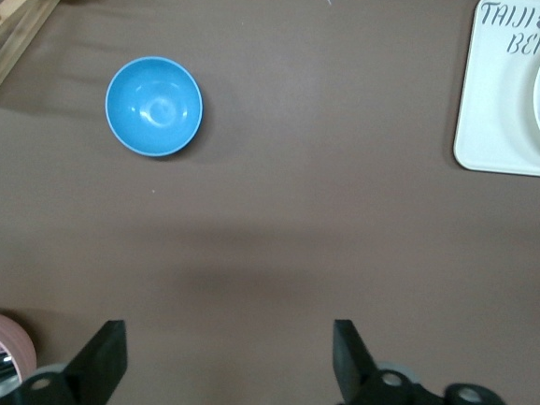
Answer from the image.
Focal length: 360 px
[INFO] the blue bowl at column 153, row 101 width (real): 13.2 cm
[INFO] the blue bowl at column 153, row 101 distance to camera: 53.0 cm
